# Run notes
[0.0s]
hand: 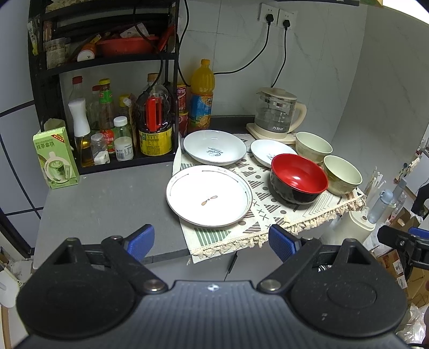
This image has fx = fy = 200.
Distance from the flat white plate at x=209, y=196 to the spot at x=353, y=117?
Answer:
118.4 cm
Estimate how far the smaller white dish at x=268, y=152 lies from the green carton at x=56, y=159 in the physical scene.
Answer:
68.4 cm
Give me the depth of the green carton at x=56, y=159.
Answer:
40.6 cm
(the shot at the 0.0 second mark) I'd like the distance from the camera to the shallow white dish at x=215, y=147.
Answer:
68.7 cm
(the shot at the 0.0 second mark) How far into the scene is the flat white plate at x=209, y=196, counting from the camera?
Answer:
49.6 cm
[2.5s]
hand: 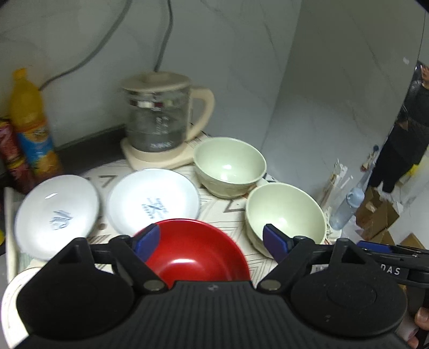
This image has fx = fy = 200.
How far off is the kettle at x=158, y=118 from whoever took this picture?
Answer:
37.7 cm
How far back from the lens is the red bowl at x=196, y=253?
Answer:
29.2 cm
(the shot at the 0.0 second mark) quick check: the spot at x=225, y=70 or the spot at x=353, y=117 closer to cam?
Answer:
the spot at x=225, y=70
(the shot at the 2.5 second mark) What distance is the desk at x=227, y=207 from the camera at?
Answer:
40.8 cm
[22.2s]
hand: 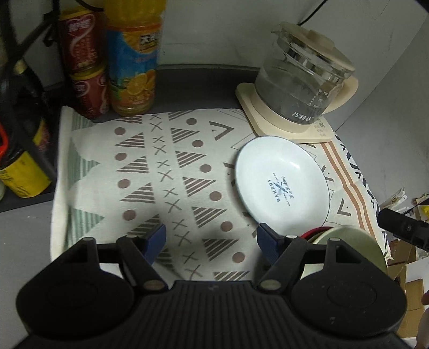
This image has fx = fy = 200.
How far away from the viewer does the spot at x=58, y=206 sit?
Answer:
19.0 cm
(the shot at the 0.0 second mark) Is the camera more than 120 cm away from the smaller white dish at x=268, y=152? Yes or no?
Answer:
no
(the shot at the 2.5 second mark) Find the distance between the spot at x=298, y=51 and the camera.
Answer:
75.9 cm
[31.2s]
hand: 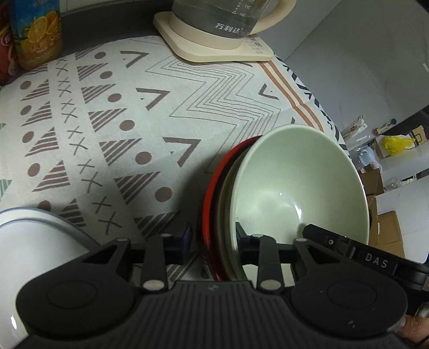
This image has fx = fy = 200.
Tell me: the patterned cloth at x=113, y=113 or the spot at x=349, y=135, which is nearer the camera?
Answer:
the patterned cloth at x=113, y=113
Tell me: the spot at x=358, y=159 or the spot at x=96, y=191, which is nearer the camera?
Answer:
the spot at x=96, y=191
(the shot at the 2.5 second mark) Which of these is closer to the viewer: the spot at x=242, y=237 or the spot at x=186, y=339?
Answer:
the spot at x=186, y=339
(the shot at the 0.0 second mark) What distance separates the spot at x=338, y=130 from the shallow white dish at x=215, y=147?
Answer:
104.8 cm
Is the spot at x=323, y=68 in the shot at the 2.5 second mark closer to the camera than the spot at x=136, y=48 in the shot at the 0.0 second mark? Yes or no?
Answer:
no
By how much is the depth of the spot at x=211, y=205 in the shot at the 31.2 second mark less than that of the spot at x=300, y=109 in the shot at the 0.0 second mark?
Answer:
60.9 cm
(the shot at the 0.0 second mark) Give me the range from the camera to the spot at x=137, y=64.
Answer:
55.5 cm
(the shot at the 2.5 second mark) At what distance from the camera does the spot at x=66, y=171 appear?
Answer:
40.8 cm
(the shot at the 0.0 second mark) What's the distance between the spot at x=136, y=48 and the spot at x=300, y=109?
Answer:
64.9 cm
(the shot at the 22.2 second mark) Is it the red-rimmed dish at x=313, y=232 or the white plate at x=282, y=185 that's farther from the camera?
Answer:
the white plate
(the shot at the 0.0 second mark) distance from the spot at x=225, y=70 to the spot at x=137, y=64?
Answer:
33.5 cm
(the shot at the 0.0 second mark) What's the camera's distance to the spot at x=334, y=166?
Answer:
61.2 cm
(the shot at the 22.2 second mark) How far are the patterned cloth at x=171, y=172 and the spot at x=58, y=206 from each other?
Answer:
17.0 cm
